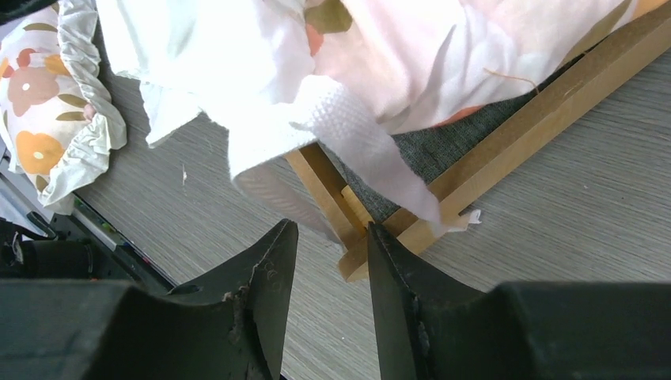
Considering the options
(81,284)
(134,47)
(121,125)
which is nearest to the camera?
(81,284)

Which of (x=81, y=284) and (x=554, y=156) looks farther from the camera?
(x=554, y=156)

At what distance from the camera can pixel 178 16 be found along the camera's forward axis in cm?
7.6

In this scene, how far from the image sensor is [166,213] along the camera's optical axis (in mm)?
376

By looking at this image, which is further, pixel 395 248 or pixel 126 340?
pixel 395 248

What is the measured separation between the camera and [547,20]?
0.273 feet

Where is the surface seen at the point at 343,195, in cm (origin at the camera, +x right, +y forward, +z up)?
(0.3, 19.1, -0.2)

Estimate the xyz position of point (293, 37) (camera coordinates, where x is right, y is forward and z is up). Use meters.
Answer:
(-0.009, 0.072, 0.032)

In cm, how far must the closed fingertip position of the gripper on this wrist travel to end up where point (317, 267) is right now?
14.8

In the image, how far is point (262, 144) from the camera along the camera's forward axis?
65mm

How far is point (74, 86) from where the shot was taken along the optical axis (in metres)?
0.408

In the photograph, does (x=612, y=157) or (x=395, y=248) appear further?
(x=612, y=157)

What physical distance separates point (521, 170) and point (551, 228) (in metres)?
0.042

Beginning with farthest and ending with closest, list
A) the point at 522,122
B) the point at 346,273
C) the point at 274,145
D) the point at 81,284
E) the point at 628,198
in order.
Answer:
the point at 628,198, the point at 346,273, the point at 522,122, the point at 274,145, the point at 81,284

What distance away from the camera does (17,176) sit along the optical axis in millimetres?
522

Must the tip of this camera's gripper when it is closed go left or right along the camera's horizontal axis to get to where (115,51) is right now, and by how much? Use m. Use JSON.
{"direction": "left", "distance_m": 0.056}

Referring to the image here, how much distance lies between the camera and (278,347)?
105mm

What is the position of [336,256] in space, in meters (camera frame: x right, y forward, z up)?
(-0.001, 0.283, -0.053)

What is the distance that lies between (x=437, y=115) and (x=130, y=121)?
1.471ft

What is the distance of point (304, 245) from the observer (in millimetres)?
297

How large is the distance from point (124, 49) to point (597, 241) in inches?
10.15

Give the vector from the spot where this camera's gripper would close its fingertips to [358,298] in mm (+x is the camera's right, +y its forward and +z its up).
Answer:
(20, 120, -68)

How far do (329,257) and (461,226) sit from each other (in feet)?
0.358

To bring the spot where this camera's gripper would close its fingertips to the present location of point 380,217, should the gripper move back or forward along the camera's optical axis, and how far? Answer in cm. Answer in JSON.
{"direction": "forward", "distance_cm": 3.0}

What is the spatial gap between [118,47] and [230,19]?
1.54 inches

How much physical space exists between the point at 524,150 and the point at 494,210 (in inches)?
3.22

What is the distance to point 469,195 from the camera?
17.7 centimetres
